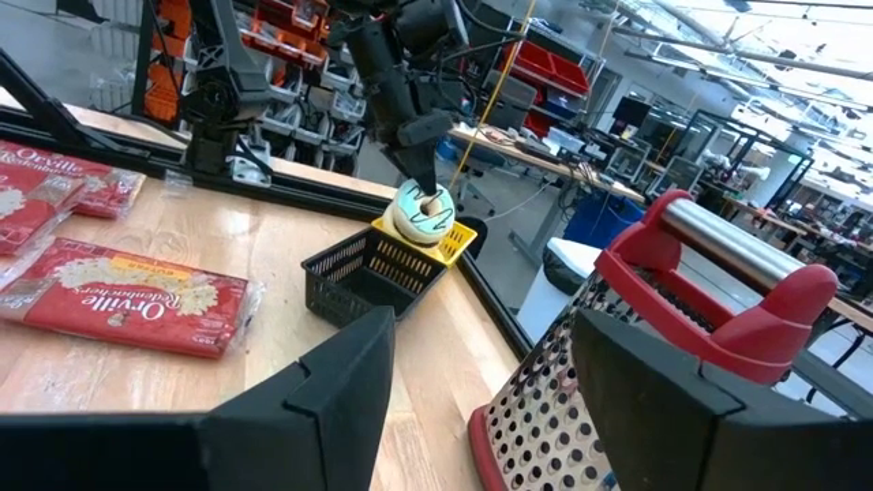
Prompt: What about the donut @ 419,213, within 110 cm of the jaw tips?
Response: Yes

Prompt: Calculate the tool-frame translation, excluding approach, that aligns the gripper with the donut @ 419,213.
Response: Left 3.5 cm / down 9.4 cm

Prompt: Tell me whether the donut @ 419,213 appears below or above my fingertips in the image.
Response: Above

